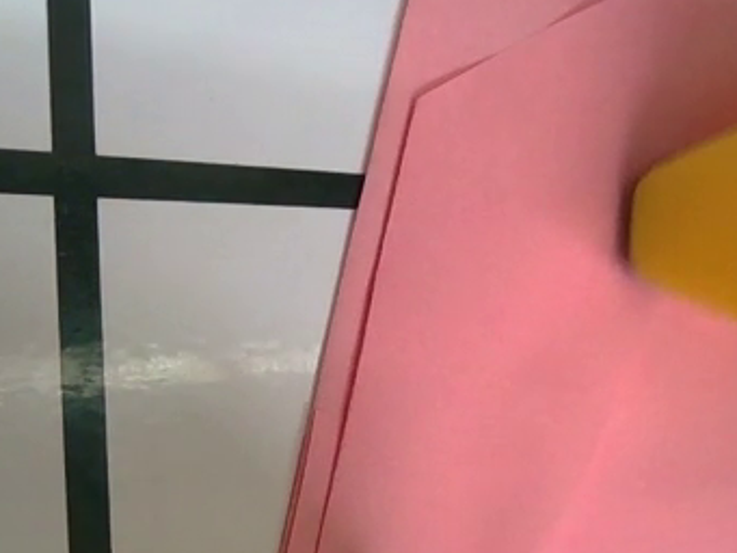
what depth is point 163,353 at It's roughly 8.3 cm from the lens.
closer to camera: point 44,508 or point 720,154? Point 44,508 is the nearer one.
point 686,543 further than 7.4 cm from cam Yes.
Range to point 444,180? Its depth is about 10.2 cm.
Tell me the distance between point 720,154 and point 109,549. Somewhere around 8.3 cm.
